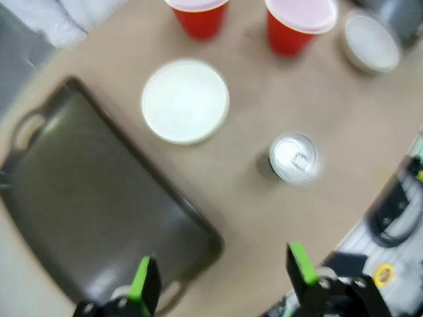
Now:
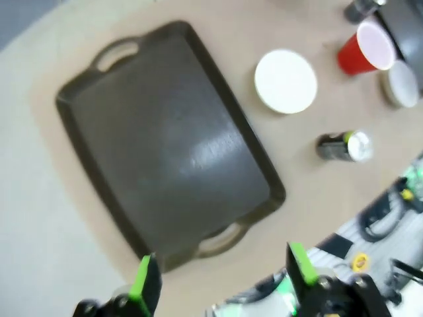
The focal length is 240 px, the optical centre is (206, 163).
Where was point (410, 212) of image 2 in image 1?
out of view
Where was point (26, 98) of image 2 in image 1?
out of view
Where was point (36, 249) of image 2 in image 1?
out of view
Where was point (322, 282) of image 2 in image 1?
on the gripper
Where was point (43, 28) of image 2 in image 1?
out of view
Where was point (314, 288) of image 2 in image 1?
on the gripper
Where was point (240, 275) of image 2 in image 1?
out of view
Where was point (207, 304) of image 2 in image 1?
out of view
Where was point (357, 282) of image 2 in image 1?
on the gripper
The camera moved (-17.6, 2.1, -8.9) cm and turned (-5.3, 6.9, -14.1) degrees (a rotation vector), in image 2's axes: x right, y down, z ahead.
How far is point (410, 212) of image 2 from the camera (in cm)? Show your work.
Same point in image 1: out of view, so can't triangulate
Depth: about 64.1 cm
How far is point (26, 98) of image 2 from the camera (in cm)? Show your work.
Same point in image 1: out of view, so can't triangulate
Depth: about 36.3 cm
